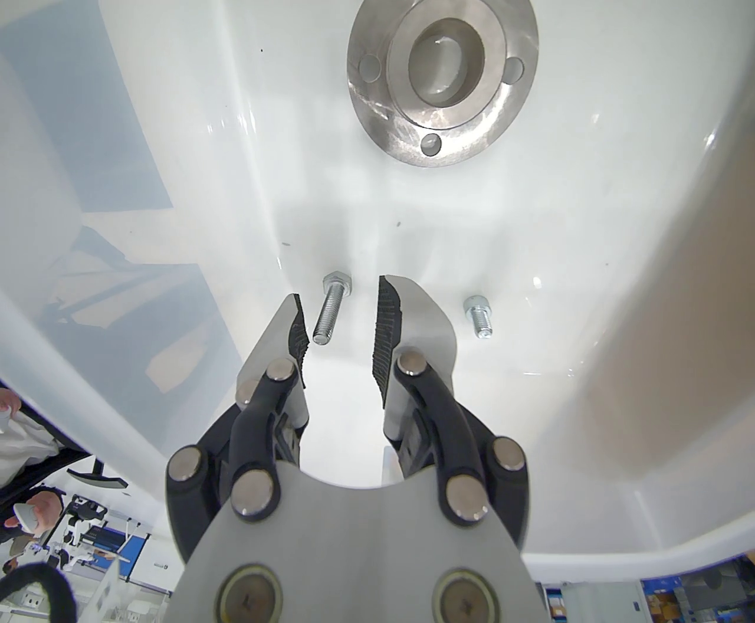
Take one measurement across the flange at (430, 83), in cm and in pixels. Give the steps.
Actual size ≈ 5.7 cm
Edge pixels: (347, 83), (531, 83)
Apparent size = 531 − 347 = 184 px
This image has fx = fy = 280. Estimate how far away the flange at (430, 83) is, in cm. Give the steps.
Depth = focal length × actual size / apparent size = 280 × 5.7 / 184 = 8.7 cm
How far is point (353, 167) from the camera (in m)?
0.11
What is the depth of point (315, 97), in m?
0.10
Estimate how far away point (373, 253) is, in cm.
13.5
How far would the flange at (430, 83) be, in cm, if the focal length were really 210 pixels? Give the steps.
Depth = focal length × actual size / apparent size = 210 × 5.7 / 184 = 6.5 cm
